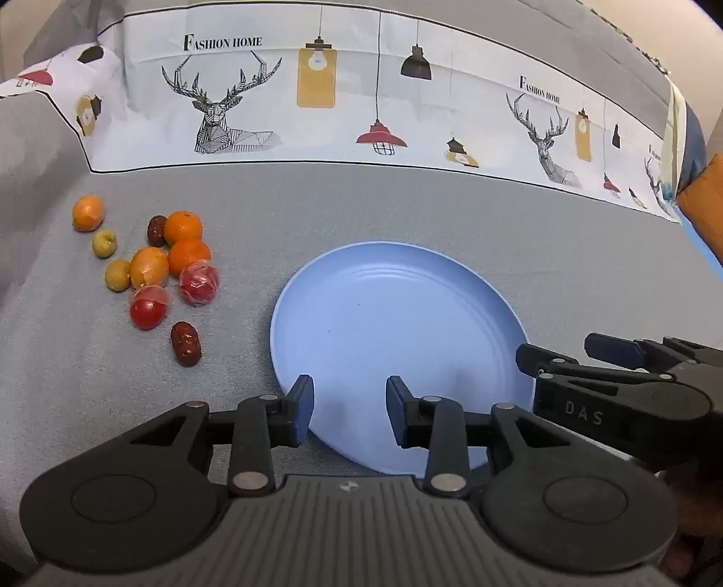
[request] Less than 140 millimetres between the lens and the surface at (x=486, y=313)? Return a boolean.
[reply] False
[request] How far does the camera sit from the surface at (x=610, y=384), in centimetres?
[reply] 11.3
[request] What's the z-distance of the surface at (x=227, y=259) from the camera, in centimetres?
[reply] 28.5
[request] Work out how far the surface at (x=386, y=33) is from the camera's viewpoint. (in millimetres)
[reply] 425
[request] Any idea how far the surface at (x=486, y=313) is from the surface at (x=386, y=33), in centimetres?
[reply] 48.2
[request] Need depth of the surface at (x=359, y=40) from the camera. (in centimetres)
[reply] 42.5
